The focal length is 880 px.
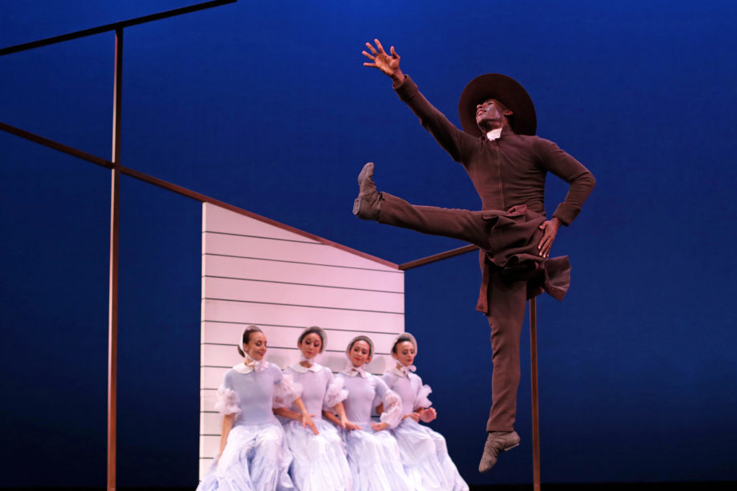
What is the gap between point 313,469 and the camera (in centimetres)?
528

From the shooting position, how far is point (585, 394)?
7343 millimetres

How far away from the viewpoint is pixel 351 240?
7.87 m

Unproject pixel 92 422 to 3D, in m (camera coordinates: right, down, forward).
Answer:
(-2.19, 1.41, 6.94)

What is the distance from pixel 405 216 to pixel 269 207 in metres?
4.92

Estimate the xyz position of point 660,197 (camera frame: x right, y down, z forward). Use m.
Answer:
(2.46, -0.40, 7.44)

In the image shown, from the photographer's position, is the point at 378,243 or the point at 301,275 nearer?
the point at 301,275

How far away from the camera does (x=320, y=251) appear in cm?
580

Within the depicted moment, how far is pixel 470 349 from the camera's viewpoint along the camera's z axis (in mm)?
7481

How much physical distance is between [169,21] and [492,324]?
5.79 metres

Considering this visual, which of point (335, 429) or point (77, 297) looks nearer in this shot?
point (335, 429)

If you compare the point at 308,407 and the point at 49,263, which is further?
the point at 49,263

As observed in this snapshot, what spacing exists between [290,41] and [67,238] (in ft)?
8.90

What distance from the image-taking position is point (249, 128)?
7.88 m

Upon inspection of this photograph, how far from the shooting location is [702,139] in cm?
755

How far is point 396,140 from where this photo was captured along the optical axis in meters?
8.07

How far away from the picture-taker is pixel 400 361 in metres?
6.13

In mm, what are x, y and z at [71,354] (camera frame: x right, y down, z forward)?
(-2368, 865, 6973)

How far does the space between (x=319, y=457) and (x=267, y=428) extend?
1.19 feet

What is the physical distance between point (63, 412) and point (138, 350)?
74cm

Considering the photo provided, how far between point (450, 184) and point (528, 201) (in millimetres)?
4729
